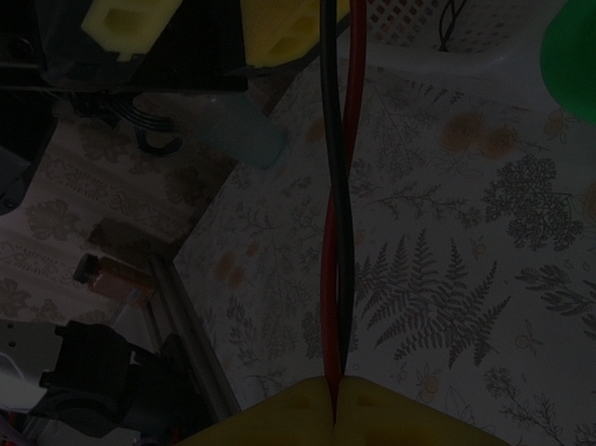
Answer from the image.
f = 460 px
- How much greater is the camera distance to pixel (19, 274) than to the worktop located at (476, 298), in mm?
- 392 mm
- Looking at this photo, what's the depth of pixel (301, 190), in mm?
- 525 mm
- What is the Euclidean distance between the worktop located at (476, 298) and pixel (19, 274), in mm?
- 658 mm
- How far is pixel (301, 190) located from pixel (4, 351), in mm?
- 314 mm
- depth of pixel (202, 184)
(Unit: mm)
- 765 mm
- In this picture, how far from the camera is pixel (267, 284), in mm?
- 491 mm
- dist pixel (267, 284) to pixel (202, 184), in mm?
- 327 mm
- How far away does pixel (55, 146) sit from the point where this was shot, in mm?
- 653 mm
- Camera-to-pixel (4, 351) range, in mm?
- 384 mm
